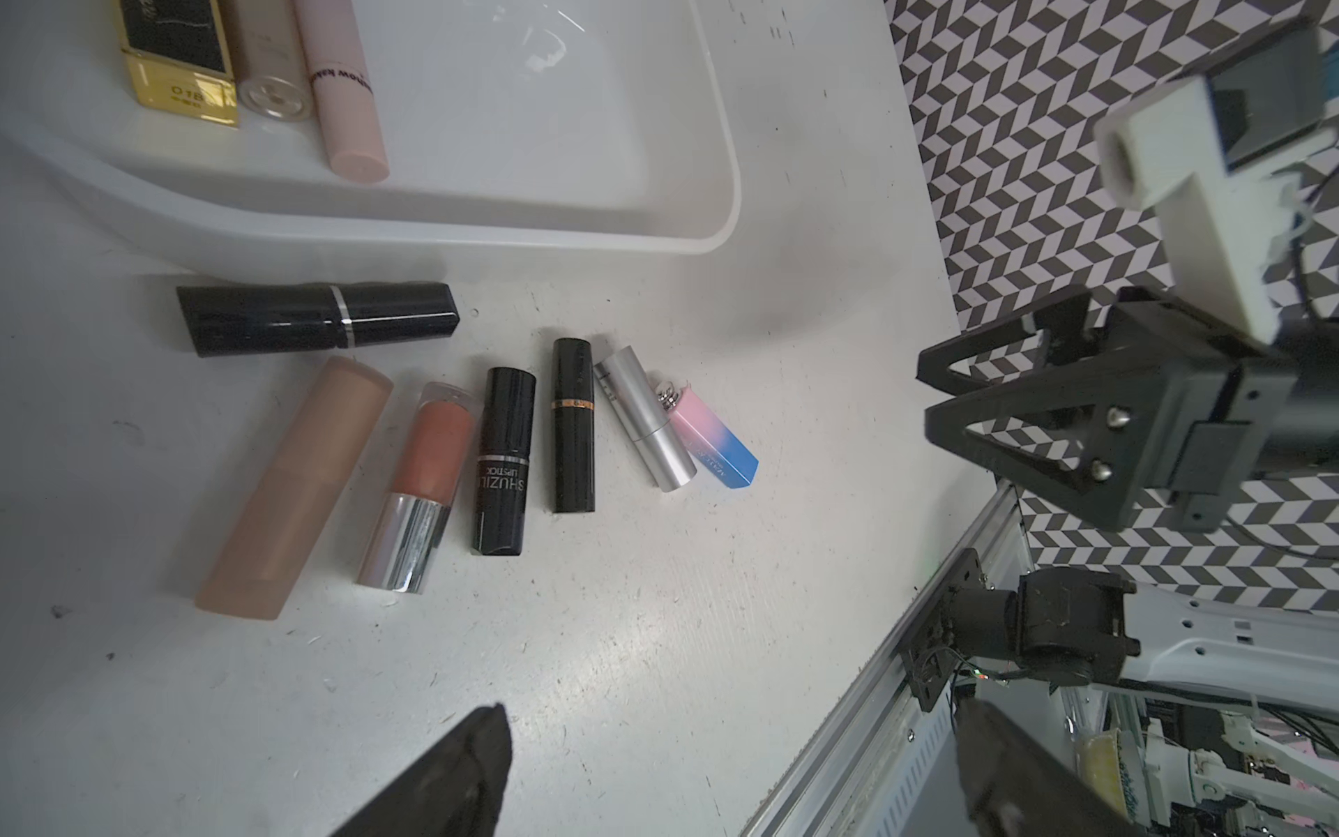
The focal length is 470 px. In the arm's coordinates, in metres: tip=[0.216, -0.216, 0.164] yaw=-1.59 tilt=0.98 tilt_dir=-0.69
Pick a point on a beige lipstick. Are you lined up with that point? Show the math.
Beige lipstick: at (293, 485)
Going straight down, the gripper lands at: (475, 637)
Error right in the image ≈ -0.068 m
Error up in the image ≈ 0.054 m
Image right, in the arm's axes = (cos(yaw), sin(yaw)) = (cos(-1.59), sin(-1.59)) = (-0.019, -1.000)
Image up, in the arm's axes = (-sin(yaw), cos(yaw)) = (1.000, -0.019)
Move = error right * image right + error up * image up = -0.068 * (-0.019, -1.000) + 0.054 * (1.000, -0.019) = (0.055, 0.067) m
Target = tip + move = (0.216, -0.216) + (0.055, 0.067) = (0.271, -0.149) m
Length of the move = sqrt(0.055^2 + 0.067^2) = 0.087 m
Lined up (within 0.02 m)? 0.087 >= 0.02, so no
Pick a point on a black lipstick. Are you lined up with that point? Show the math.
Black lipstick: at (318, 318)
Going straight down, the gripper lands at: (475, 637)
Error right in the image ≈ -0.070 m
Error up in the image ≈ 0.109 m
Image right, in the arm's axes = (cos(yaw), sin(yaw)) = (cos(-1.59), sin(-1.59)) = (-0.019, -1.000)
Image up, in the arm's axes = (-sin(yaw), cos(yaw)) = (1.000, -0.019)
Move = error right * image right + error up * image up = -0.070 * (-0.019, -1.000) + 0.109 * (1.000, -0.019) = (0.110, 0.068) m
Target = tip + move = (0.216, -0.216) + (0.110, 0.068) = (0.326, -0.148) m
Length of the move = sqrt(0.110^2 + 0.068^2) = 0.129 m
Lined up (within 0.02 m)? 0.129 >= 0.02, so no
